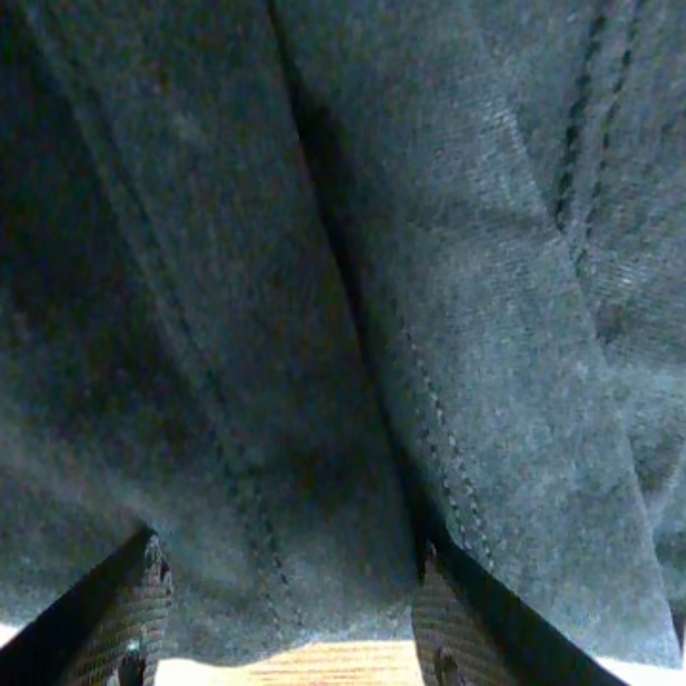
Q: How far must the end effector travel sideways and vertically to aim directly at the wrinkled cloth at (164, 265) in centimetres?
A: Left: 1.5 cm, up: 4.7 cm.
